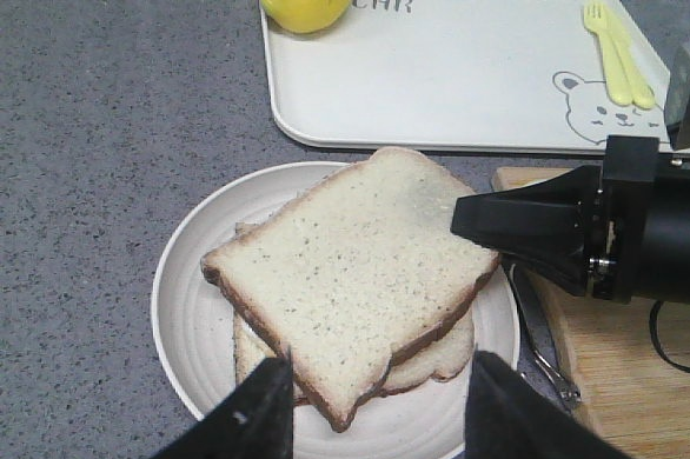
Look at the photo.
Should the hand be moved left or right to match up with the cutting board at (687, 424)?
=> right
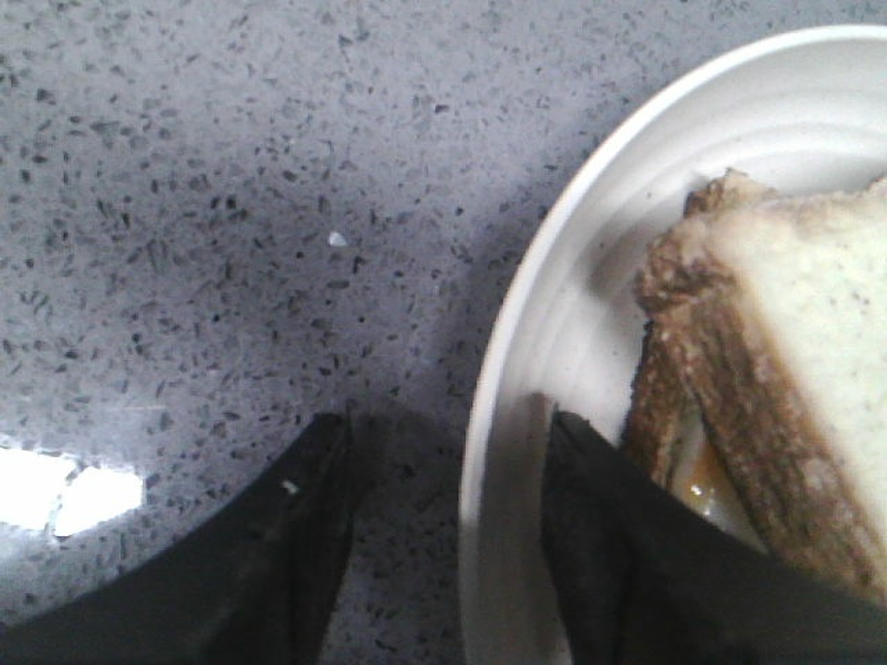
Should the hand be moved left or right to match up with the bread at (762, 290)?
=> right
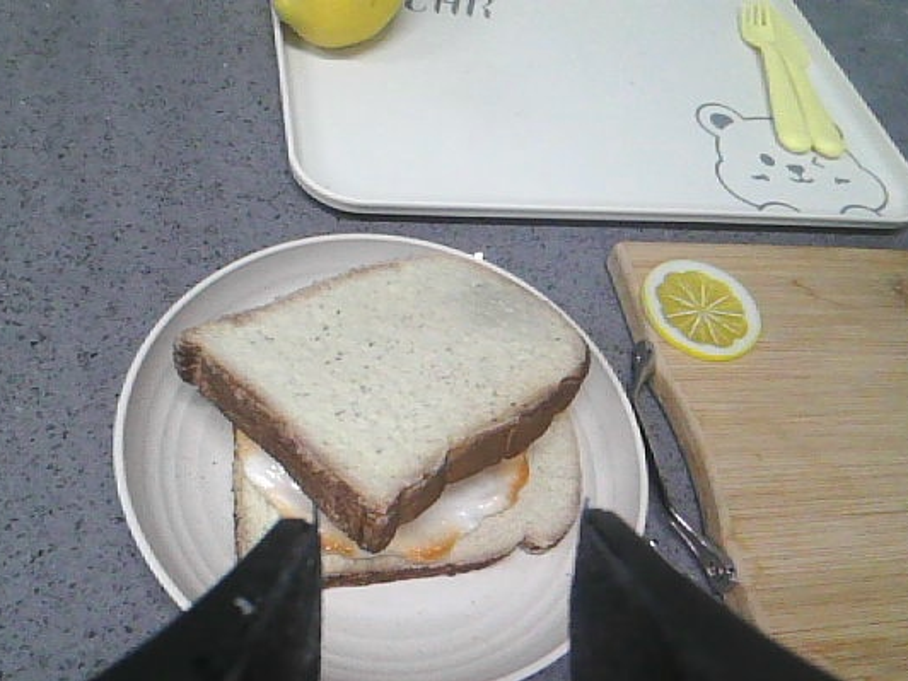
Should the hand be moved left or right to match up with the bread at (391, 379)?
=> left
